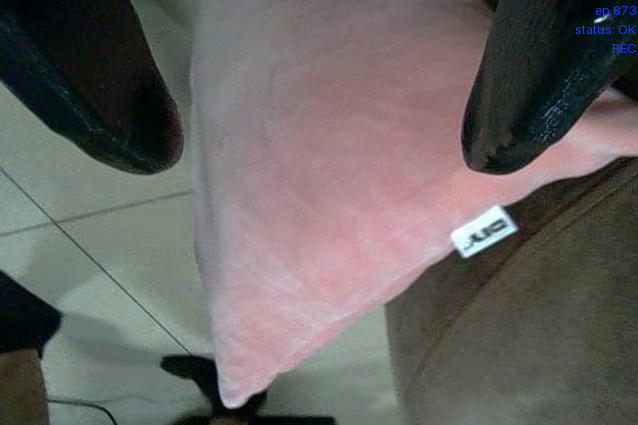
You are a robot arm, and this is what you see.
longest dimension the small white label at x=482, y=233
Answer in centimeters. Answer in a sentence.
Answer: Taking its longest dimension, the small white label at x=482, y=233 measures about 3.2 cm.
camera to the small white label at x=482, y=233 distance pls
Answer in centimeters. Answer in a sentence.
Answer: From where the picture was taken, the small white label at x=482, y=233 is about 22.9 cm away.
